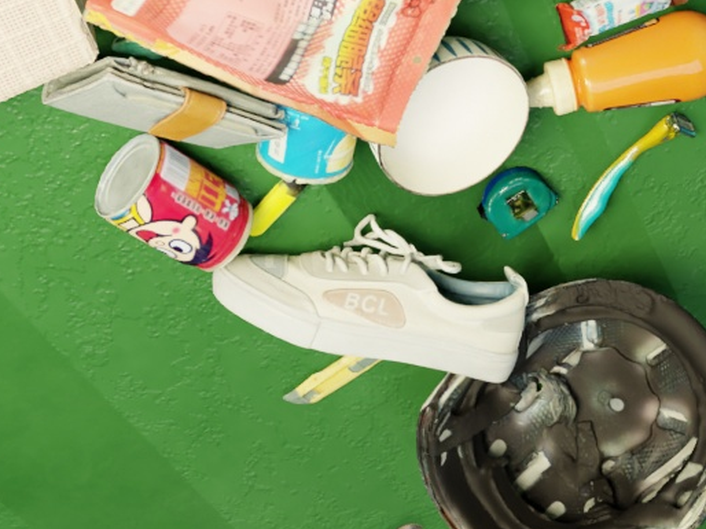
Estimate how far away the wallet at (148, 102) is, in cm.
81.7
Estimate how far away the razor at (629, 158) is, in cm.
101.4
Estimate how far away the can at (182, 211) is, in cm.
88.5
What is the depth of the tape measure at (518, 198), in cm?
100.0
